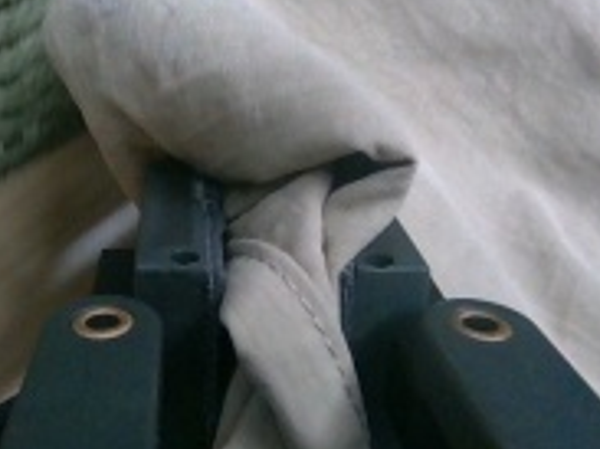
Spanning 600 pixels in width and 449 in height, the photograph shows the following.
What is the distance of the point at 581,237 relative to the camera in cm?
18.9

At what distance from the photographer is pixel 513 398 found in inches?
2.61

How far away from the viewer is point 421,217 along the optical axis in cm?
14.7

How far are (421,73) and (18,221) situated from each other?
0.104m

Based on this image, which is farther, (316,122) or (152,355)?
(316,122)

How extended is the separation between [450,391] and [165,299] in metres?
0.033

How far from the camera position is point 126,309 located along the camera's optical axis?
0.074 m

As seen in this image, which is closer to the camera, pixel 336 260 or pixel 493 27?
pixel 336 260

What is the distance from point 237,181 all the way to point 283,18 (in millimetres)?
55

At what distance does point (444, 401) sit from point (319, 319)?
2.3 centimetres

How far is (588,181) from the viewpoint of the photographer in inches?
7.56

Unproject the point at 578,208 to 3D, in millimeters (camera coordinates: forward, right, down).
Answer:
(191, 68, -4)

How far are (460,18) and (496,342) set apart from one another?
0.372 ft

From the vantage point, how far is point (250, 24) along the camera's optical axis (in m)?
0.099

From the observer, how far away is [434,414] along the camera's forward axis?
7.0 cm

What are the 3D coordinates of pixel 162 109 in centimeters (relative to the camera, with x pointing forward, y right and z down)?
(9.8, -2.0, -1.6)

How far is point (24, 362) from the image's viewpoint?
6.00 inches

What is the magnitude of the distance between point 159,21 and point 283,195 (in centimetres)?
3.0

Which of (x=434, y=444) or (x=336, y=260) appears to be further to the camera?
(x=336, y=260)

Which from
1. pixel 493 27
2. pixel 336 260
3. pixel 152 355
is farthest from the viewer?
pixel 493 27

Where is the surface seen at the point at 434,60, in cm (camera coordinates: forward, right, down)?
(16.9, 3.0, -3.8)

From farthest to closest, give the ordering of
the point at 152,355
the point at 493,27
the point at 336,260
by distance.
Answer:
the point at 493,27, the point at 336,260, the point at 152,355

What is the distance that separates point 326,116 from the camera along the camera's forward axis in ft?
0.317
